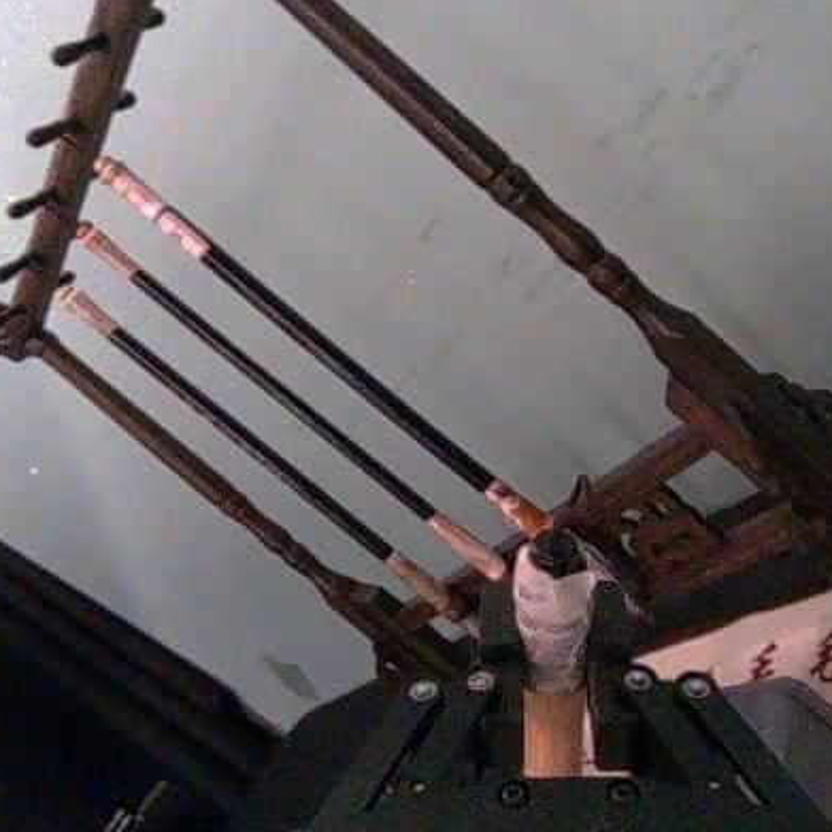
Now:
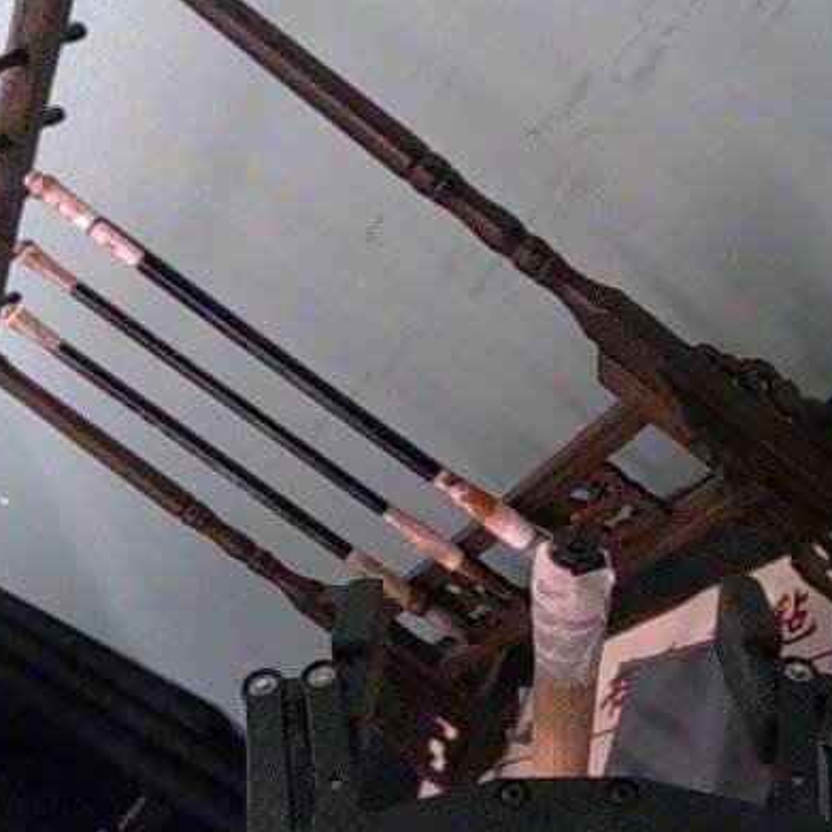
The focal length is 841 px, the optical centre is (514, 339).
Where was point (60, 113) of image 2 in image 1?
[131, 99]
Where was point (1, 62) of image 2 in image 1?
[81, 47]
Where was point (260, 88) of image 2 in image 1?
[326, 81]
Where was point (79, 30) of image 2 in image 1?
[159, 18]
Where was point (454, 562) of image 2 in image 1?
[496, 572]
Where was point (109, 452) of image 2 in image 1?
[153, 437]
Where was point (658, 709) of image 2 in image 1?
hidden
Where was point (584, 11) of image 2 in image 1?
[666, 24]
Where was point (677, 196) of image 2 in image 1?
[745, 216]
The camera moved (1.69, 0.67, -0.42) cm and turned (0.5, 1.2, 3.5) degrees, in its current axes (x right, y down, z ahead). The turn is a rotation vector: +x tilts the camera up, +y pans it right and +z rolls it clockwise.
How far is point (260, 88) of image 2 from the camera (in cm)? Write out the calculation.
Same point in image 1: (326, 81)
Lens distortion: small
Corrected for the turn = (326, 81) rotated by (-0.5, -1.2, -3.5) degrees = (293, 100)
Parallax in x = 293 − 260 = 33 px
Pixels from centre = 293 − 514 = -221 px
Depth = (focal length × move right − pixels from centre × move ahead) ÷ parallax = (841 × 1.69 − (-221) × (-0.42)) ÷ 33 = (1421.29 − 92.82) ÷ 33 = 1328.47 ÷ 33 = 40.3 cm
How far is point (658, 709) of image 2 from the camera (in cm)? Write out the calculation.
Same point in image 1: hidden, so can't triangulate
Estimated depth ≈ 23.4 cm
